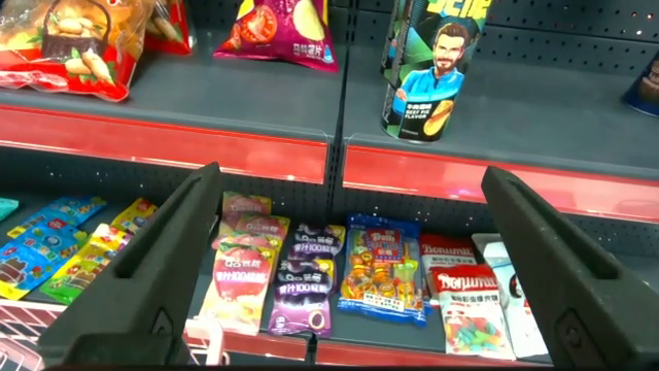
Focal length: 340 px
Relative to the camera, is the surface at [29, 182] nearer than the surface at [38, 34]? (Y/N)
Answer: N
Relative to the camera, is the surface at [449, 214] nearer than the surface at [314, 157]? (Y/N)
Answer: N
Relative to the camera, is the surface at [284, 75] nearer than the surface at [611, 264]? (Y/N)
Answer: N
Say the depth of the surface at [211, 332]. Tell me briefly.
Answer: About 364 millimetres from the camera.
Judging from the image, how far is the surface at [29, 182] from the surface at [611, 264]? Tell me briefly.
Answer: My estimate is 1023 millimetres.
